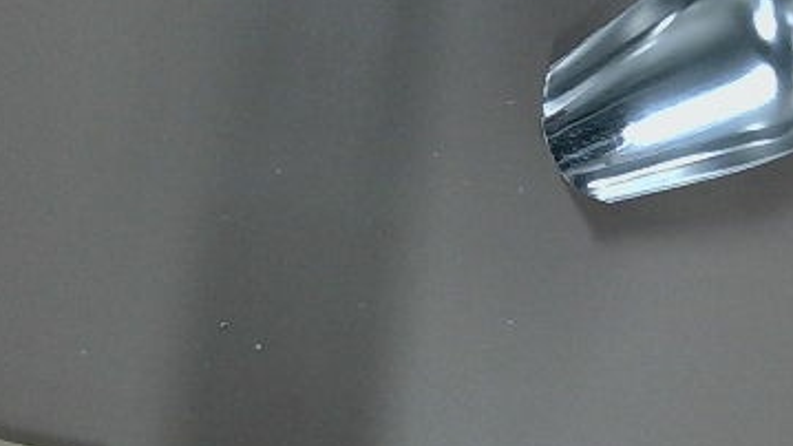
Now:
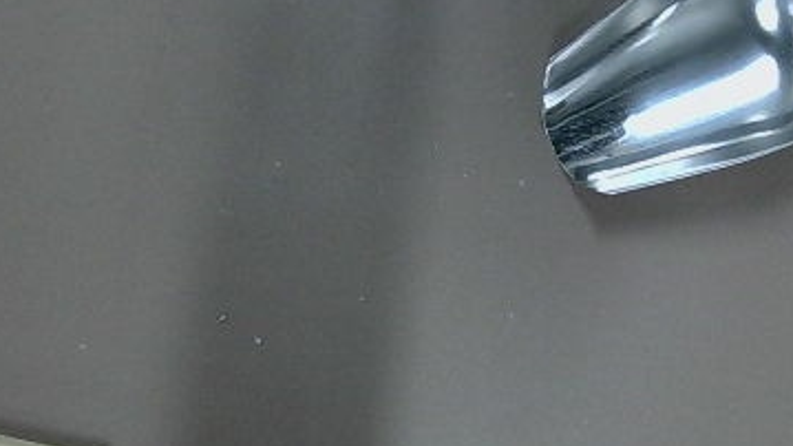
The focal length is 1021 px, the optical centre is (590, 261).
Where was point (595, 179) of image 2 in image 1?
[594, 188]
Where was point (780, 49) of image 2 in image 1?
[778, 58]
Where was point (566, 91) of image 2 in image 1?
[566, 99]
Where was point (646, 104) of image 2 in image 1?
[644, 113]
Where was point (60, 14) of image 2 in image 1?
[62, 21]
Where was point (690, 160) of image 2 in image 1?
[687, 168]
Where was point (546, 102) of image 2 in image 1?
[546, 110]
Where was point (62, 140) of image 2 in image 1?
[64, 146]
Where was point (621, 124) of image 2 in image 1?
[620, 132]
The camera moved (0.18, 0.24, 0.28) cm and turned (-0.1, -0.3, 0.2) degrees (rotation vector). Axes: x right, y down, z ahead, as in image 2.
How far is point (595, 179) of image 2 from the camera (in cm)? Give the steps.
Same point in image 1: (594, 188)
Lens distortion: small
Without the rotation = (594, 188) rotated by (0.1, 0.3, -0.2) degrees = (599, 186)
Parallax in y = 186 − 179 = 7 px, too small to triangulate
Estimated depth ≈ 48.1 cm
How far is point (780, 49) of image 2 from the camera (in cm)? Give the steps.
Same point in image 1: (778, 58)
Lens distortion: small
Without the rotation = (778, 58) rotated by (0.1, 0.3, -0.2) degrees = (783, 55)
Parallax in y = 55 − 49 = 6 px, too small to triangulate
Estimated depth ≈ 47.6 cm
